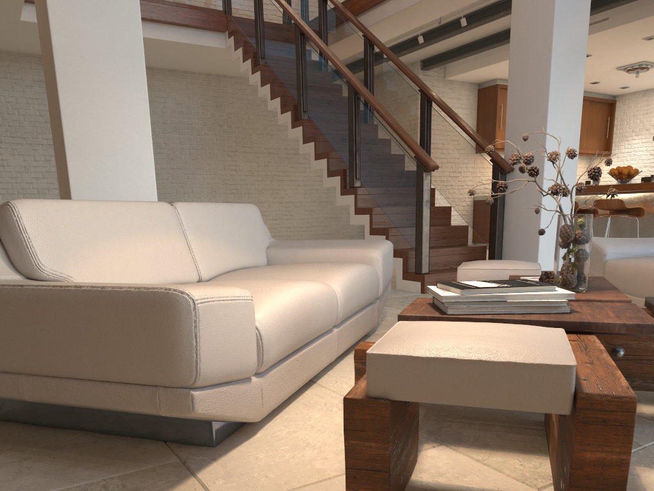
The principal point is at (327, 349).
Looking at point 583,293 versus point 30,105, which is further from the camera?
point 30,105

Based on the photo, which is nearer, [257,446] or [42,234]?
[257,446]

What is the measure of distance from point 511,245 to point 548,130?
39.3 inches

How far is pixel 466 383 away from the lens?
1093 mm

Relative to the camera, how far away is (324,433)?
70.4 inches

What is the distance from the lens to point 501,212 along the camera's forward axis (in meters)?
5.11

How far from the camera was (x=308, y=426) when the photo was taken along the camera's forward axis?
1.85 m

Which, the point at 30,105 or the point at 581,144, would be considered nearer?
the point at 30,105

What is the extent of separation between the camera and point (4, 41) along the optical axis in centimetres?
699

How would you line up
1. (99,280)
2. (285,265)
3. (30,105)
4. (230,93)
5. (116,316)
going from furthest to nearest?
(230,93) > (30,105) > (285,265) > (99,280) > (116,316)

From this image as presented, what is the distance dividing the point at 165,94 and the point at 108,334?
8.30 m

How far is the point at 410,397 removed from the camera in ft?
3.74

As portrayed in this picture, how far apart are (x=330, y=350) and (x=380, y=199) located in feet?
10.2

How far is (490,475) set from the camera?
58.2 inches

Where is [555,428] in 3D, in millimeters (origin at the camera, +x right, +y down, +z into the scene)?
(582, 200, 1419)

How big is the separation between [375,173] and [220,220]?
2.67 metres

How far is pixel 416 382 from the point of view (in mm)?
1126

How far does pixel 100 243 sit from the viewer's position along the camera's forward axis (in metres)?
2.04

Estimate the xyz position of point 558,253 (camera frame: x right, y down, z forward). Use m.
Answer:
(0.84, -0.35, 2.01)

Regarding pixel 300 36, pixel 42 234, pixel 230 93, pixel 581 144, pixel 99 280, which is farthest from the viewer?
pixel 581 144

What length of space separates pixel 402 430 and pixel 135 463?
2.61 ft

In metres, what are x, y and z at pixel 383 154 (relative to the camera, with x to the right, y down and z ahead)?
(0.51, -1.76, 5.03)

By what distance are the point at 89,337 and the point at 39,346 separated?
0.57 feet
